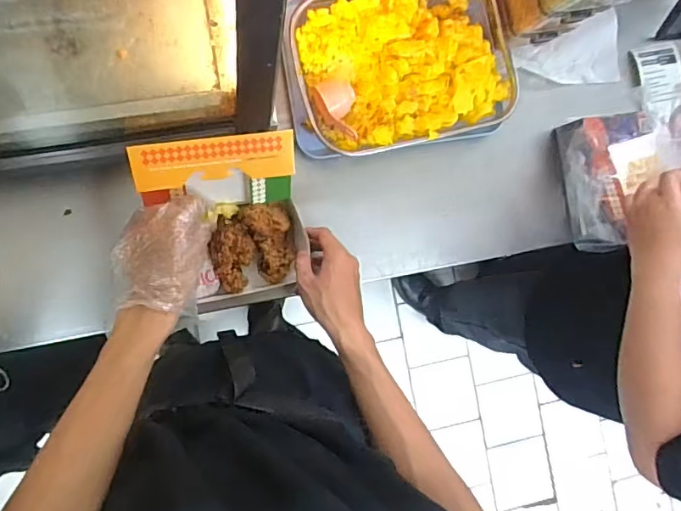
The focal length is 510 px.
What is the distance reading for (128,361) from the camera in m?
0.475

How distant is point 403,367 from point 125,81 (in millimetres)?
1318

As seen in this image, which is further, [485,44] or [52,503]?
[485,44]

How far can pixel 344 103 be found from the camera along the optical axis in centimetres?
64.7

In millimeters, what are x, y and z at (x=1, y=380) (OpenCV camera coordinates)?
(-435, 160, 625)

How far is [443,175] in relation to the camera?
717 mm

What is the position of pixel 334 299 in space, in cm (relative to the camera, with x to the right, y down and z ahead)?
(-0.8, 4.9, 58.0)

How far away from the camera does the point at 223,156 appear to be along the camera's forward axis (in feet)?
1.755

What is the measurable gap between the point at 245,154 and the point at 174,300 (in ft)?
0.567

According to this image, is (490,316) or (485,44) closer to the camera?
(485,44)

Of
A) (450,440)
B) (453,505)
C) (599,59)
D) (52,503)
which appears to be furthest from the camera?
(450,440)

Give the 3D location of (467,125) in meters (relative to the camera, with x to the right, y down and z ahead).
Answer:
(0.175, -0.182, 0.708)

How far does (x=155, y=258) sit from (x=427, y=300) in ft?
3.913

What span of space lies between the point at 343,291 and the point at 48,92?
0.380 metres

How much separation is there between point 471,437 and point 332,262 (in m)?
1.305

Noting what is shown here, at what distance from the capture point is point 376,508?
0.363 m

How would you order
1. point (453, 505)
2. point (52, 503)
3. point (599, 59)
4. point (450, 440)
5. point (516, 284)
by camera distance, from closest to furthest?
point (52, 503) → point (453, 505) → point (599, 59) → point (516, 284) → point (450, 440)

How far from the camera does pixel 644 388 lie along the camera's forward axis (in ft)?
2.066

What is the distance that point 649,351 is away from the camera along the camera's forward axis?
0.634 meters

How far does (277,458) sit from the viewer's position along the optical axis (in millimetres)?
397

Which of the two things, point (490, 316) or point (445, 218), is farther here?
point (490, 316)

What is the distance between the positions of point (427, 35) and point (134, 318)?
516 millimetres

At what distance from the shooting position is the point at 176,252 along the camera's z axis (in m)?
0.508
